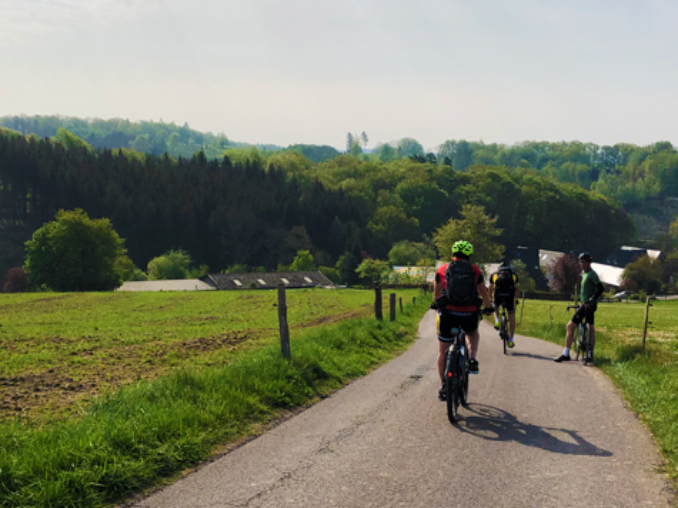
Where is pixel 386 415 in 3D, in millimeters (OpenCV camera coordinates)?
(682, 2339, 9406)

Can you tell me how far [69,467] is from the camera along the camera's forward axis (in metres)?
6.51

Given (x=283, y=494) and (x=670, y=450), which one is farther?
(x=670, y=450)

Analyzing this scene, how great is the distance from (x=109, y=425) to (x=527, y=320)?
3412 centimetres

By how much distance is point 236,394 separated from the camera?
9.78 metres

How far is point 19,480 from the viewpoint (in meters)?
6.14

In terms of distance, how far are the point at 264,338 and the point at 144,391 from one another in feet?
54.4

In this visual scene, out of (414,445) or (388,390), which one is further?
(388,390)

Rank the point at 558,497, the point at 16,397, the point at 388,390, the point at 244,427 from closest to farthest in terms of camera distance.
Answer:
the point at 558,497 → the point at 244,427 → the point at 388,390 → the point at 16,397

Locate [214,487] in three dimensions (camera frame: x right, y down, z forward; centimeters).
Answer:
(-121, 228, 640)

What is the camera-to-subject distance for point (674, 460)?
23.7 feet

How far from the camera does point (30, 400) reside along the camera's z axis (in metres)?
14.2

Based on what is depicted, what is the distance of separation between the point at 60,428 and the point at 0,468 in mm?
1748

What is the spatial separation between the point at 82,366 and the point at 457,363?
48.9ft

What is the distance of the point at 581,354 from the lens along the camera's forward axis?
16.6 metres

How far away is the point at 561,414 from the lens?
31.5 feet

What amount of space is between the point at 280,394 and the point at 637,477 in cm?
552

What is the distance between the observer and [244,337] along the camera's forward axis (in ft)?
93.3

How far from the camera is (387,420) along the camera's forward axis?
30.0 ft

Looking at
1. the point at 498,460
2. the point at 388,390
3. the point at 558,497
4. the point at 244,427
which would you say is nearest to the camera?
the point at 558,497

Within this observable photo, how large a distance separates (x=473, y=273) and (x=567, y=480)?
344 centimetres

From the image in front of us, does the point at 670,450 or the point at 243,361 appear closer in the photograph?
the point at 670,450

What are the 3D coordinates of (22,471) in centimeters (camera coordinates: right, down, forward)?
(-296, 204, 620)
